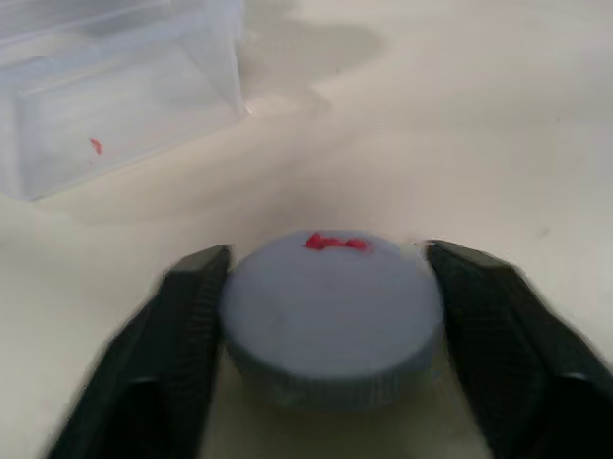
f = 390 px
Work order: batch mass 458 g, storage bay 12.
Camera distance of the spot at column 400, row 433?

3.0 in.

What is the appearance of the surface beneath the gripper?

A plain, pale, off-white surface

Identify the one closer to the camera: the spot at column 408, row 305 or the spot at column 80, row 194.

The spot at column 408, row 305.

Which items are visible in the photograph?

A round grey lid-like object, a clear plastic container, and two dark gripper fingers

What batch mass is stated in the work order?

458 g

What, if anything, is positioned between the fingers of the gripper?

A round grey object with a red mark on top is positioned between the fingers.

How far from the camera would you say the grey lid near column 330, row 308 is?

3.1 in.

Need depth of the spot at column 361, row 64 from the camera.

7.6 in.

